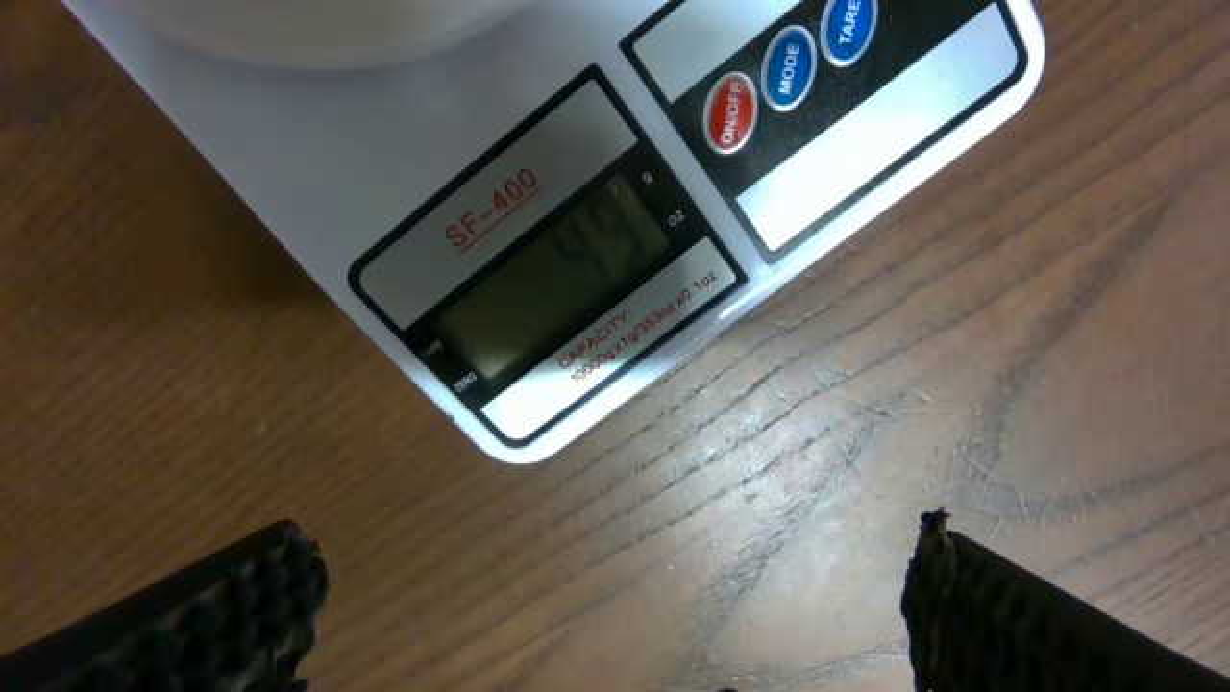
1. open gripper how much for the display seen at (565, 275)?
0.02m
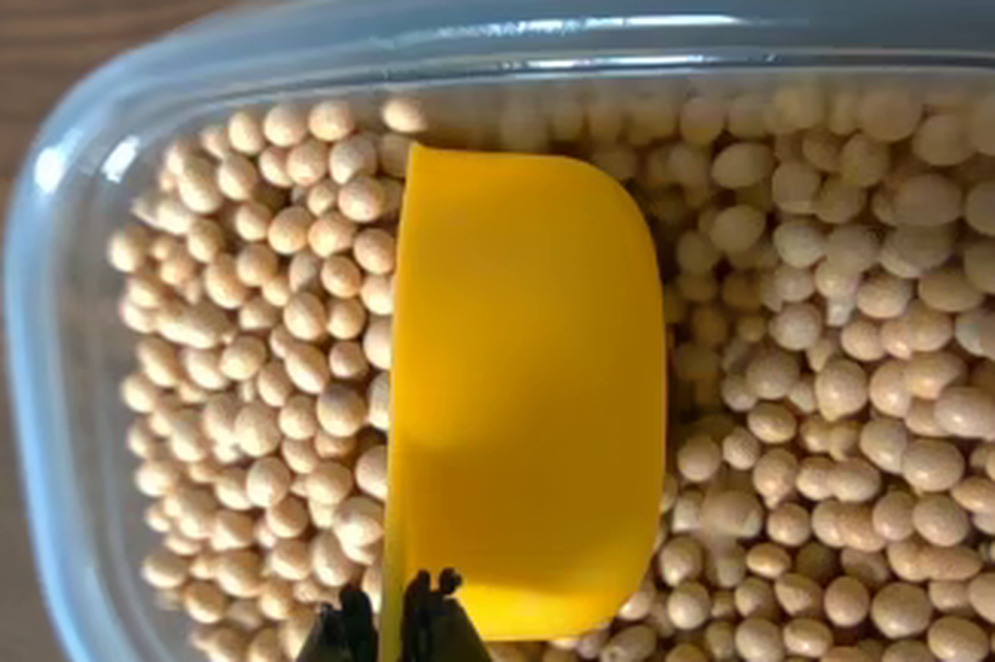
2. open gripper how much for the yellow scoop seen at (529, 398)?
0.03m
